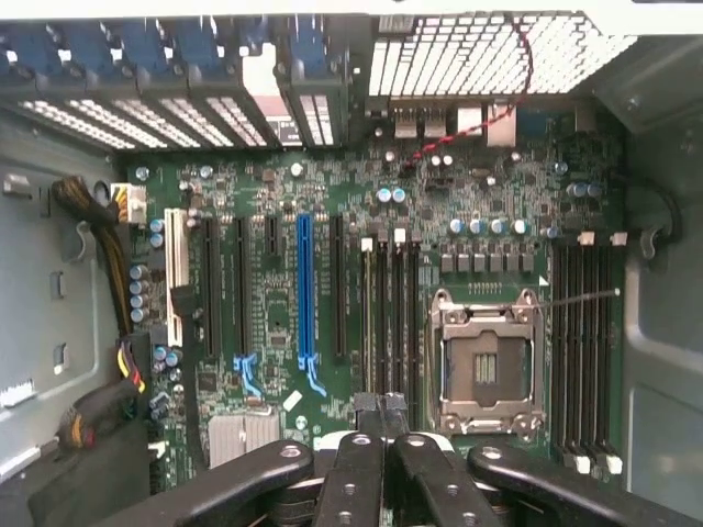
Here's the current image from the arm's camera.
1. Can you tell how far the motherboard near (331, 329) is from the camera? I need it in cm.
28.4 centimetres
2. How far is the spot at pixel (23, 74) from the point near (483, 361)? I need it in cm.
28.0 centimetres
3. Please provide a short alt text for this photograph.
A robotic gripper reaches into an open computer case containing a green circuit board.
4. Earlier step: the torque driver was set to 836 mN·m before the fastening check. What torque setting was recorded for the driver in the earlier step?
836 mN·m
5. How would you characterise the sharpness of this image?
Slightly soft and grainy
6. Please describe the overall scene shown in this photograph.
The view looks into an open metal computer case with a large green motherboard fitted inside. Expansion slots, one of them blue, stand to the left of a metal-framed processor socket, which has memory slots on both sides. Dark gripper fingers extend into view from the bottom edge, and bundled cables run along the left side.
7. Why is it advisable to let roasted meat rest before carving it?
Resting allows the juices to redistribute, so that less liquid is lost when the meat is cut.
